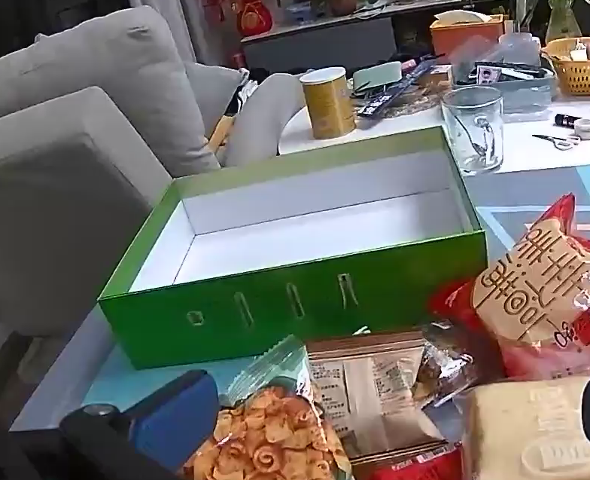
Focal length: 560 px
Between the point at (437, 343) and the point at (356, 466), which is further from where the shot was taken? Format: JSON
=> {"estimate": "point at (437, 343)"}
Between the point at (174, 54) and the point at (235, 62), which is further from where the shot was taken? Format: JSON
=> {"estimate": "point at (235, 62)"}
Between the point at (217, 359) and the point at (414, 426), which is further from where the shot was taken? Format: JSON
=> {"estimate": "point at (217, 359)"}
Tell me the distance between the camera and the point at (315, 223). In cm, please. Format: JSON
=> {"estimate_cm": 54.8}
Tell me how far it is between the point at (437, 343) and the point at (356, 466). In cm, please. Format: JSON
=> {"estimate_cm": 9.3}
Roughly how far is the point at (217, 359) from the point at (235, 62) in the actual scene in cm? Format: JSON
=> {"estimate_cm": 229.2}
Q: distance between the point at (315, 223) and the point at (174, 54) in cm? Format: JSON
=> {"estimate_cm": 32.1}
